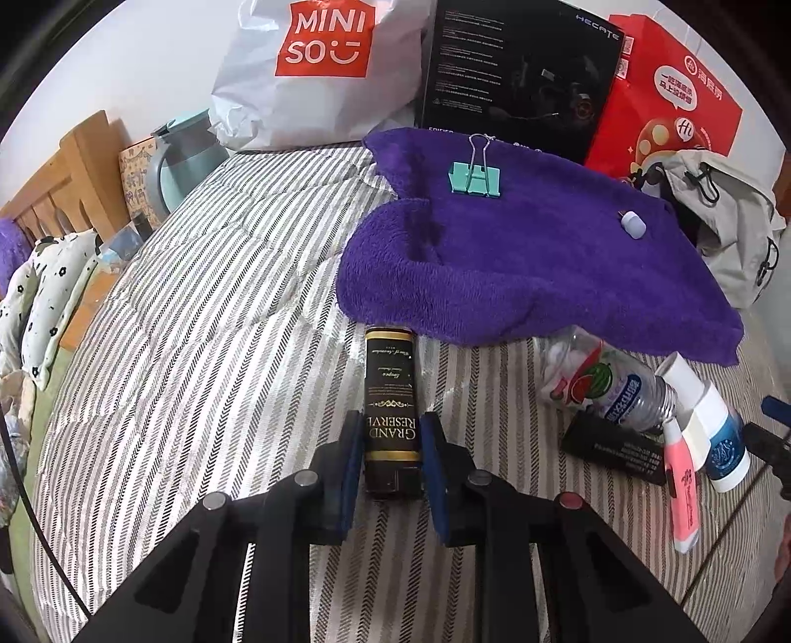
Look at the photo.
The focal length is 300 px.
Moving sideways, through which edge could the purple towel at column 537, row 259 leave the frame after the shorter trip: right or left?
Right

To get the purple towel at column 537, row 259 centred in the shot as soon as possible, should the camera turn left or right?
Right

